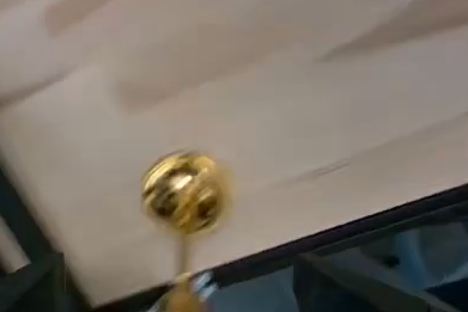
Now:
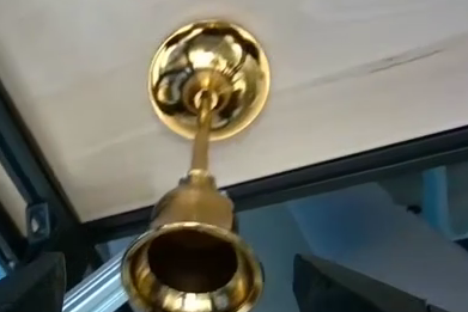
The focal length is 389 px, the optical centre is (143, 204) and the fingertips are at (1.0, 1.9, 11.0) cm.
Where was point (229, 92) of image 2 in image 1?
[203, 200]
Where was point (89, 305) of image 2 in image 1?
out of view
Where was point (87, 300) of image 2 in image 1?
out of view
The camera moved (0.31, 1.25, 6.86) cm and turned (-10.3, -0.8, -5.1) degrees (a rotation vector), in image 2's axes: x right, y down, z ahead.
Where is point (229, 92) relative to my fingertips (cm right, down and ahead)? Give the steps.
Match in image 1: (203, 200)
Lens distortion: small
Without the rotation = (203, 200) rotated by (10.3, 0.8, 5.1) degrees = (213, 135)
Disparity in y = 135 − 92 = 43 px
Pixels from centre = 135 − 204 = -69 px
Depth = (focal length × move down − pixels from centre × move ahead) / disparity = (389 × 1.25 − (-69) × 6.86) / 43 = (486.25 − (-473.34)) / 43 = 959.59 / 43 = 22.3 cm
Right of the camera = (x − centre x) × depth / focal length = (229 − 143) × 22.3 / 389 = 4.9 cm
Down from the camera = (y − centre y) × depth / focal length = (92 − 204) × 22.3 / 389 = -6.4 cm
Offset = (right, down, depth) − fingertips = (4.9, -6.4, 22.3) − (1.0, 1.9, 11.0) = (3.9, -8.3, 11.3) cm
Between the fingers? no
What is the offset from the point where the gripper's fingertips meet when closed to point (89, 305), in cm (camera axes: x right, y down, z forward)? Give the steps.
Match in image 1: out of view, so can't triangulate
Depth by eye ≈ 22.9 cm
Right of the camera = (x − centre x) × depth / focal length = (89 − 143) × 22.9 / 389 = -3.2 cm
Down from the camera = (y − centre y) × depth / focal length = (305 − 204) × 22.9 / 389 = 5.9 cm
Offset = (right, down, depth) − fingertips = (-3.2, 5.9, 22.9) − (1.0, 1.9, 11.0) = (-4.2, 4.0, 11.9) cm
Between the fingers? no
